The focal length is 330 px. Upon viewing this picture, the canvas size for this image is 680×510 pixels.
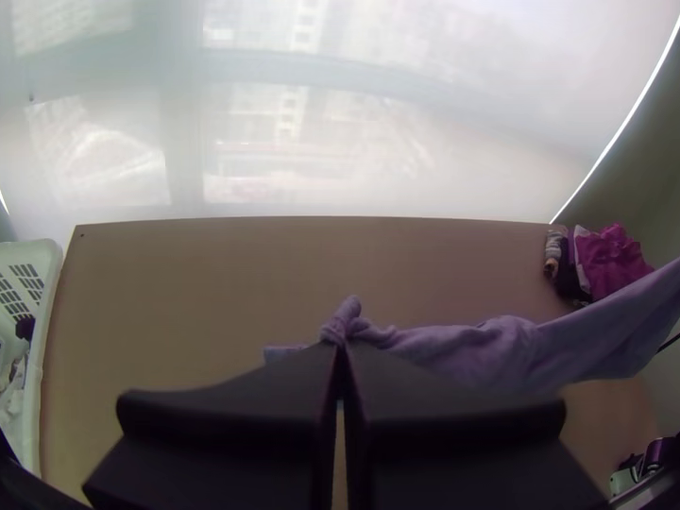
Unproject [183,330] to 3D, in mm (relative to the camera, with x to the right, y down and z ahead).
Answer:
(-210, 100, 394)

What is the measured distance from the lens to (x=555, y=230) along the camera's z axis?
2.467 feet

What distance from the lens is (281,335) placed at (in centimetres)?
42.5

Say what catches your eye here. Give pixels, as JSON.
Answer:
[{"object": "white basket", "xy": [40, 337]}]

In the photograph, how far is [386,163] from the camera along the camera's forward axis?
78.5 cm

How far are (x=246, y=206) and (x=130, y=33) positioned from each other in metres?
0.511

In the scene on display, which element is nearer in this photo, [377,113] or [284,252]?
[284,252]

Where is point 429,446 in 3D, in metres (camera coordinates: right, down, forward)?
(0.012, 0.026, 0.038)

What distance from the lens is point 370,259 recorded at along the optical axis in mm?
546

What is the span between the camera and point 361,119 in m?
0.669

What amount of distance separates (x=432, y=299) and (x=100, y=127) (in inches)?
29.16

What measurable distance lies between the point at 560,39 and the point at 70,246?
1.124 m

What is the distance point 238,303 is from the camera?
440 mm

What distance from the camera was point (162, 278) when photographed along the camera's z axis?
17.03 inches

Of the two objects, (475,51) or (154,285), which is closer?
(154,285)

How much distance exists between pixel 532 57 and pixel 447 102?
0.260m

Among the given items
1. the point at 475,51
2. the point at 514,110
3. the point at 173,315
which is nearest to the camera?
the point at 173,315

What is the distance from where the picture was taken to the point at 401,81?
605 millimetres
